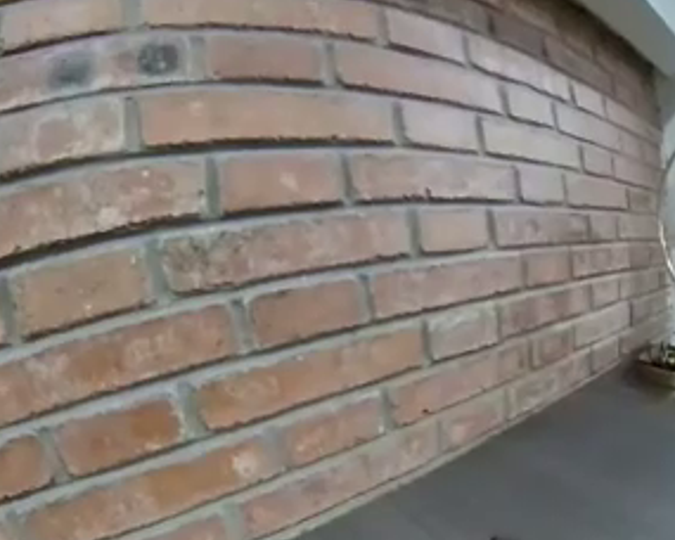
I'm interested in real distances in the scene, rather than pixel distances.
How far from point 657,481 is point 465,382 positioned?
0.245 m

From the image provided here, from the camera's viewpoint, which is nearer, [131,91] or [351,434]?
[131,91]

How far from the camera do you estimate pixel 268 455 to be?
0.295 m

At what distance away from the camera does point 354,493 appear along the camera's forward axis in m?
0.321

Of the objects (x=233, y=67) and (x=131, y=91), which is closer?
(x=131, y=91)

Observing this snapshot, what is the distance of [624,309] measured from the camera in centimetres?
57.1

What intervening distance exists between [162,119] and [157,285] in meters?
0.134

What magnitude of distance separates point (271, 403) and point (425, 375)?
0.172 metres

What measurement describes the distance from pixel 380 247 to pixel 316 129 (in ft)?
0.415

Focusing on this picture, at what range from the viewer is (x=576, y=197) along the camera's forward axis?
0.510 meters

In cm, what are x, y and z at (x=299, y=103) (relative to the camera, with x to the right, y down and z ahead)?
(-3.7, -15.5, 33.6)

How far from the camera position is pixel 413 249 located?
1.230 feet

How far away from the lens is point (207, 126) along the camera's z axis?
0.302 meters

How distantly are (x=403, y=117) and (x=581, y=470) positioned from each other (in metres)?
0.428

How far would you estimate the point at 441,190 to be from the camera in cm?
39.5

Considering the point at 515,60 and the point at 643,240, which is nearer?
the point at 515,60

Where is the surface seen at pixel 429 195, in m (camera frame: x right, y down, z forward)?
(0.098, -0.083, 0.387)

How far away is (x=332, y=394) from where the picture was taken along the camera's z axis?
12.80 inches

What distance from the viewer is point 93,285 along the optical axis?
0.257 m

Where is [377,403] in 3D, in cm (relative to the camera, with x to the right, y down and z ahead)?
(3.9, 13.5, 34.3)

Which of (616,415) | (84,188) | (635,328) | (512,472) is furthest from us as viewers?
(635,328)

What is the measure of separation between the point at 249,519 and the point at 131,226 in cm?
27.4

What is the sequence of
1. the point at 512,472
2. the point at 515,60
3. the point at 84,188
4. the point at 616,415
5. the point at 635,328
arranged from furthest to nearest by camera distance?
the point at 635,328, the point at 515,60, the point at 616,415, the point at 512,472, the point at 84,188
